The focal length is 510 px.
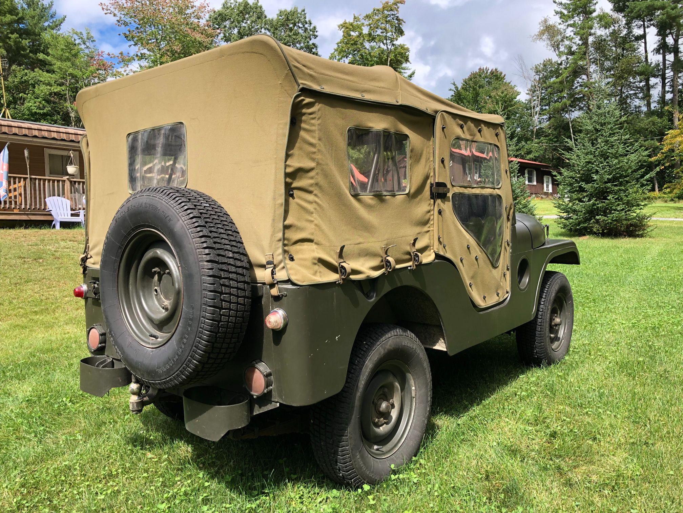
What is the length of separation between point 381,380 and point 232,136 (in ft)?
5.60

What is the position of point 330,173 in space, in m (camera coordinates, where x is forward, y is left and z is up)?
(2.86, 0.06, 0.46)

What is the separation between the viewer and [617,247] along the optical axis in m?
14.4

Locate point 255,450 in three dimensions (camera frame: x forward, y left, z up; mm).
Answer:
(3586, 596, -1346)

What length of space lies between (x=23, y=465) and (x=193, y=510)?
1.34 m

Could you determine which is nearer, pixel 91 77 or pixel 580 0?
pixel 91 77

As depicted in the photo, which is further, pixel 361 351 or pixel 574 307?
pixel 574 307

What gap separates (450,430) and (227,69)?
2851 millimetres

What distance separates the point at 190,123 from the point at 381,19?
93.5 ft

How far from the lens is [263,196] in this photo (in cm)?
271

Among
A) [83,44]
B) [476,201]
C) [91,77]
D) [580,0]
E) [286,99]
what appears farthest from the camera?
[580,0]

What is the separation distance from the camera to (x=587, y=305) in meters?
7.68

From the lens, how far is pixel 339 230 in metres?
2.90

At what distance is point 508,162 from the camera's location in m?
4.62

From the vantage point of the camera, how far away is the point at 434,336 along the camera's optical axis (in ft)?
12.1

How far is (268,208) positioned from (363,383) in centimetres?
113

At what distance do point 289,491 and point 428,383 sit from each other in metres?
1.11

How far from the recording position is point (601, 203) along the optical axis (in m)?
16.6

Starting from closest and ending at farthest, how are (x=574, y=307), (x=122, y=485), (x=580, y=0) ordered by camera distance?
1. (x=122, y=485)
2. (x=574, y=307)
3. (x=580, y=0)

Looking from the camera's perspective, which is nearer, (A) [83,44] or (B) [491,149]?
(B) [491,149]

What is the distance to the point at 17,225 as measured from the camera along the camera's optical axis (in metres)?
14.4

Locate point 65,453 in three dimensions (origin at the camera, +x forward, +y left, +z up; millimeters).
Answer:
(3531, 1892, -1349)

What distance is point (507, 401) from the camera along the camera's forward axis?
4.33m
